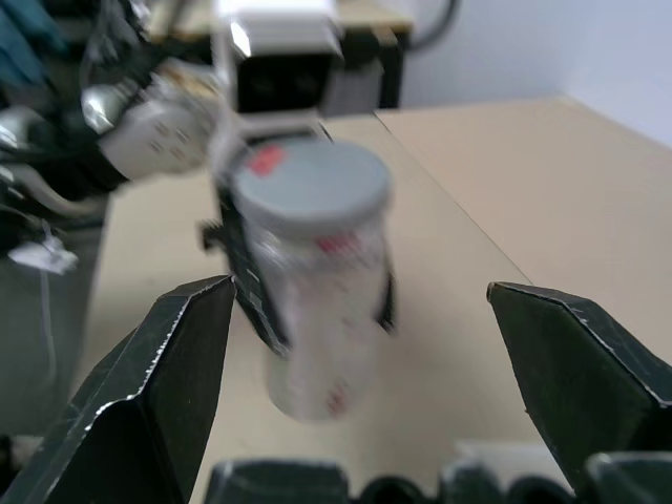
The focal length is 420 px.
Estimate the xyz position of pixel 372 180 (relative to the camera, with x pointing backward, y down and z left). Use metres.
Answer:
(-0.140, -0.024, -0.014)

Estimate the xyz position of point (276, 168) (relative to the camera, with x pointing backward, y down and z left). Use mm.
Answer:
(-144, -29, 18)

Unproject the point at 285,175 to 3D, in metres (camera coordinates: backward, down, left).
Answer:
(-0.140, -0.026, 0.015)

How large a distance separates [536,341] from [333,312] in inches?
3.05

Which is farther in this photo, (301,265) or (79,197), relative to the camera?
(79,197)

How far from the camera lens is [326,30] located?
161mm

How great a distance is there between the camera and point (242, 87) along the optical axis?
16.8 cm

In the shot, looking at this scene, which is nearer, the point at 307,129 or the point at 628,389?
the point at 628,389

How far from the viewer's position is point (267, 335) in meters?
0.155

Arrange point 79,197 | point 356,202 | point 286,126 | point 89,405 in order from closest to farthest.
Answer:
1. point 89,405
2. point 356,202
3. point 286,126
4. point 79,197

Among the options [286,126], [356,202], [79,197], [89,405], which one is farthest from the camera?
[79,197]

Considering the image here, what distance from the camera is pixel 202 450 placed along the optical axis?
77 mm

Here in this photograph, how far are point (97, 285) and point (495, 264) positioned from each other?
0.381m

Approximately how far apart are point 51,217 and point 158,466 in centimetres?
28.0

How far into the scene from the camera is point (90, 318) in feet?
1.116

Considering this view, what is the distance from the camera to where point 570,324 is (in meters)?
0.072

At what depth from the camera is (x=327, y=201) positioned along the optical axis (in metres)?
0.130

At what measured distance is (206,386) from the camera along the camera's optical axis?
3.14 inches

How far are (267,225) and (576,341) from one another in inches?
3.52

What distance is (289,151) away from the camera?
153 millimetres

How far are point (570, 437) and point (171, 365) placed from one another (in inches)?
2.71

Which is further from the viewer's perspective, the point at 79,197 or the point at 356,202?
the point at 79,197

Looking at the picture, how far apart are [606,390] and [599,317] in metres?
0.013
